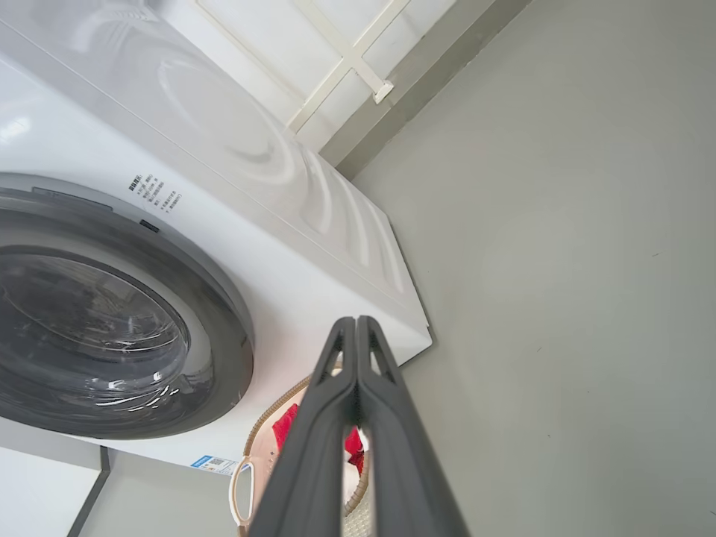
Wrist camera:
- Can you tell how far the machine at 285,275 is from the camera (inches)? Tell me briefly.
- Roughly 19.5 inches.
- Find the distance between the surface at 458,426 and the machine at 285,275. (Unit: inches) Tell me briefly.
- 13.6 inches or so.
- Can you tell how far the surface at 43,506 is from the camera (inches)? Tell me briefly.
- 62.3 inches, roughly.
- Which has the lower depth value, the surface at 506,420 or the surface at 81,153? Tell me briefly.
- Closer: the surface at 81,153
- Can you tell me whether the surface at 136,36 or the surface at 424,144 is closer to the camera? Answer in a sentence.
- The surface at 136,36 is in front.
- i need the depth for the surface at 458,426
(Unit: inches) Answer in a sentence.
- The camera is 21.5 inches from the surface at 458,426.
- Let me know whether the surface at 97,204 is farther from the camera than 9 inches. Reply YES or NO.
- YES
